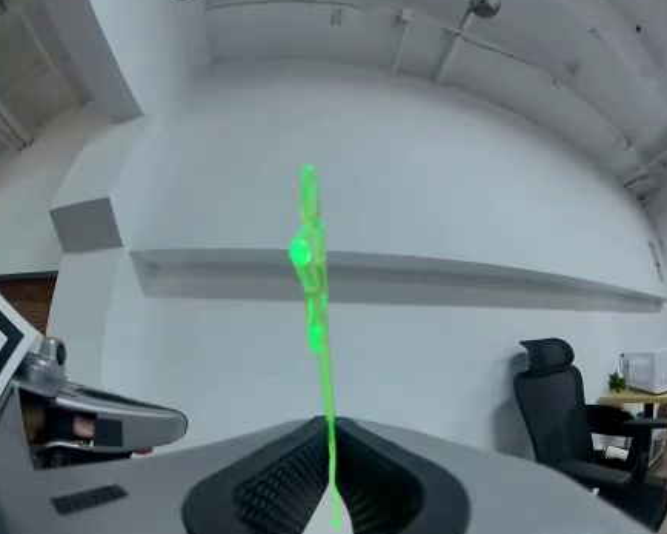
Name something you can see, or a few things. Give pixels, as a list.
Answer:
- green star stick (315, 331)

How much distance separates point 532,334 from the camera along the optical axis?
1.023 meters

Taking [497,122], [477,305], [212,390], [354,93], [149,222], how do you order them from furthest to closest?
[497,122], [354,93], [477,305], [149,222], [212,390]

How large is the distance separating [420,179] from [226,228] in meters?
0.915

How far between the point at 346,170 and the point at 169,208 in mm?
801

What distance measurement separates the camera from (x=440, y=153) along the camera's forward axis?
1.221 m

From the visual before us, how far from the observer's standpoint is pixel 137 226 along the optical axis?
842 millimetres

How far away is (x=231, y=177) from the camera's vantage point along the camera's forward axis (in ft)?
3.216

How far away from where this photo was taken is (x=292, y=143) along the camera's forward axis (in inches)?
43.42

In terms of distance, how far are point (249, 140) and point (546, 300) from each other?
190.0cm

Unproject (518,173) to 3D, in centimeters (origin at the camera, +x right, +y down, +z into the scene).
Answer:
(122.4, -67.0, 130.1)

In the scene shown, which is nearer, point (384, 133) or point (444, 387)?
point (444, 387)

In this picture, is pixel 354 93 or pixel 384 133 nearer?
pixel 384 133

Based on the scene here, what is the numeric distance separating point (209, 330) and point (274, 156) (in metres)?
0.833

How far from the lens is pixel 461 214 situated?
41.13 inches

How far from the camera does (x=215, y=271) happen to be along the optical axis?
3.171ft

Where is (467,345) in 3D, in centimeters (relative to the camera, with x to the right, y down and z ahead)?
(63.3, 34.9, 95.4)

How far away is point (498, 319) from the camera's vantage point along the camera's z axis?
1031mm
